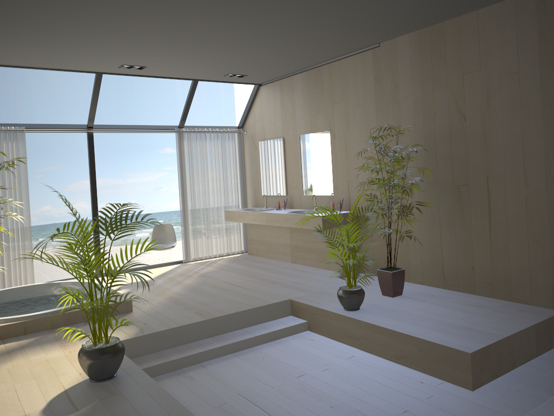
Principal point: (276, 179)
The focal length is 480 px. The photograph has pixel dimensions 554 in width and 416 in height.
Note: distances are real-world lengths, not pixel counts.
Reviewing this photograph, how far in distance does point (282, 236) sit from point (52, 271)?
11.7 meters

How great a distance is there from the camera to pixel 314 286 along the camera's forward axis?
5.49m

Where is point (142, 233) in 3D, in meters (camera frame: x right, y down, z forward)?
(-4.82, 1.93, 17.15)

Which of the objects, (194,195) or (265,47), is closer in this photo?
(265,47)

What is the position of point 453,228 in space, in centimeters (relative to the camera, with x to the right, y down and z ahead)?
(181, 51, 490)

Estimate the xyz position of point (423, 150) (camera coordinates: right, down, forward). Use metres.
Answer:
(1.58, -0.30, 5.15)

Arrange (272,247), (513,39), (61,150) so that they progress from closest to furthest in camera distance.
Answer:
1. (513,39)
2. (272,247)
3. (61,150)

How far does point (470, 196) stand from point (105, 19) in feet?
12.5

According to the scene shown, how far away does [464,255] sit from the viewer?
15.8 feet

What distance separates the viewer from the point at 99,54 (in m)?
5.35

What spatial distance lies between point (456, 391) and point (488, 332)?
0.60 metres

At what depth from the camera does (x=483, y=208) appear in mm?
4619

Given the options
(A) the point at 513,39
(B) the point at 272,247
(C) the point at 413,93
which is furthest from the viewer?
(B) the point at 272,247

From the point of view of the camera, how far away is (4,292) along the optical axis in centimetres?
552

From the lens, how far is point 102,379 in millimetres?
3164

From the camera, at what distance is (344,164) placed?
616 centimetres

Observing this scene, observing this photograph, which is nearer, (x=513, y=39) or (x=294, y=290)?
(x=513, y=39)

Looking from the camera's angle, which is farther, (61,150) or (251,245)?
(61,150)

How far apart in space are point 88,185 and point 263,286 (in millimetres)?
12546

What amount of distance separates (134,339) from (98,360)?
0.95 meters

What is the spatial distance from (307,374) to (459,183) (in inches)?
95.8

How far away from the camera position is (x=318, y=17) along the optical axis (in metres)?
4.50

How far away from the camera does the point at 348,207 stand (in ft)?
20.2
